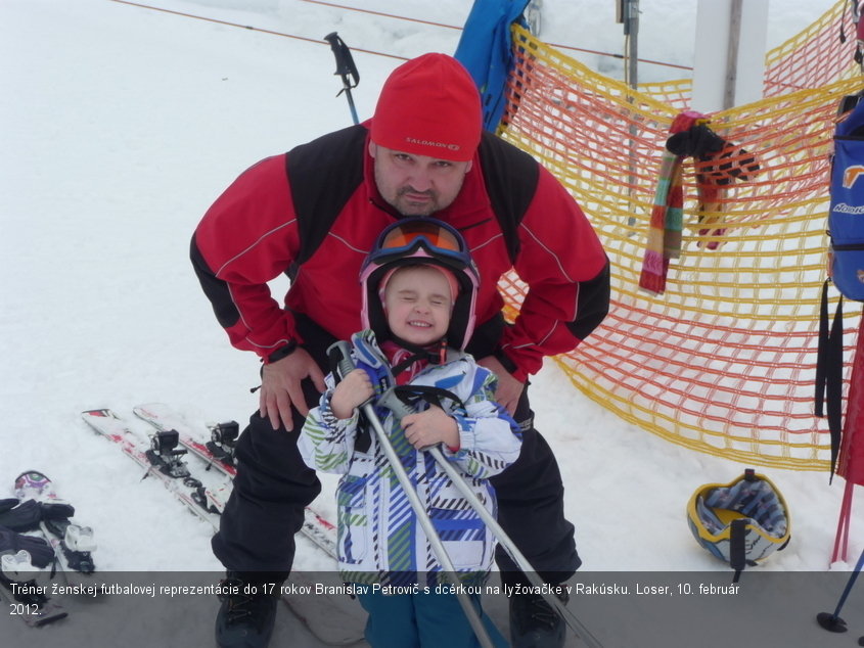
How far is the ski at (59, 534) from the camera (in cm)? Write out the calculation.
Endpoints: (28, 470), (90, 574)
Physical size ≈ 39.2 cm
Apparent size = √((90 − 28)² + (574 − 470)²) = 121 px
Focal length ≈ 860 px
Depth = focal length × physical size ÷ apparent size = 860 × 39.2 ÷ 121 = 278.6 cm
